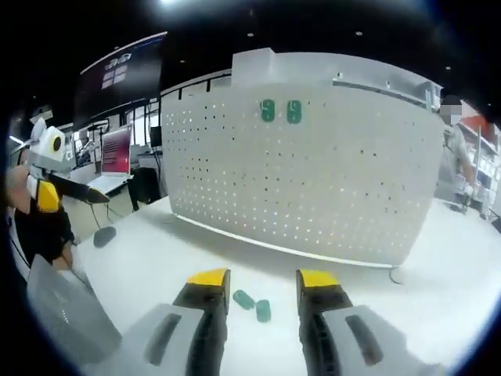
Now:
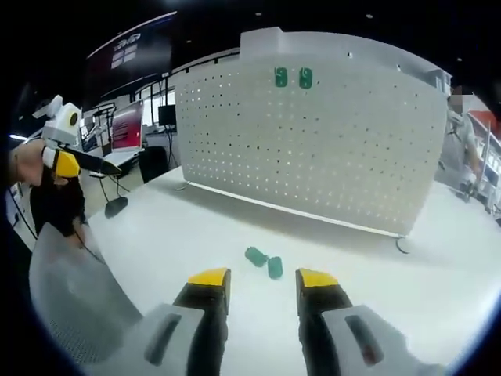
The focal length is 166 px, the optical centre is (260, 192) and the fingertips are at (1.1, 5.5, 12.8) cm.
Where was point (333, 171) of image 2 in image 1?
[323, 208]
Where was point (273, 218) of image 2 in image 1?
[261, 257]
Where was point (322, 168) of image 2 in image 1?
[312, 205]
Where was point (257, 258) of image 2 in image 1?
[245, 302]
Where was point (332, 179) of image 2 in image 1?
[322, 216]
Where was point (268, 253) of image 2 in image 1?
[255, 297]
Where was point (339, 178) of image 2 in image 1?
[330, 215]
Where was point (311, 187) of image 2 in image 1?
[300, 226]
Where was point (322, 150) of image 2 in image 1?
[312, 187]
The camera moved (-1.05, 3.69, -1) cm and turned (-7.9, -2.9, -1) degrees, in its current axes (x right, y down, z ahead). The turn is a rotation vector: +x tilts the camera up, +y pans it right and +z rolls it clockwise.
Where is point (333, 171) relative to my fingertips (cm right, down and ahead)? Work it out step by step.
Match in image 1: (323, 208)
Lens distortion: too large to triangulate
Depth ~ 32.4 cm
Right of the camera ~ 15.3 cm
Down from the camera ~ -4.5 cm
From the fingertips = (right, down, depth) - fingertips = (15.3, -4.5, 32.4) - (1.1, 5.5, 12.8) = (14.2, -10.0, 19.6) cm
Between the fingers? no
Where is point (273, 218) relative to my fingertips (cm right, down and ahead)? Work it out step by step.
Match in image 1: (261, 257)
Lens distortion: too large to triangulate
Depth ~ 39.7 cm
Right of the camera = (x - centre x) * depth / focal length = (273 - 260) * 39.7 / 166 = 3.1 cm
Down from the camera = (y - centre y) * depth / focal length = (218 - 192) * 39.7 / 166 = 6.2 cm
From the fingertips = (right, down, depth) - fingertips = (3.1, 6.2, 39.7) - (1.1, 5.5, 12.8) = (2.0, 0.7, 26.9) cm
Between the fingers? no
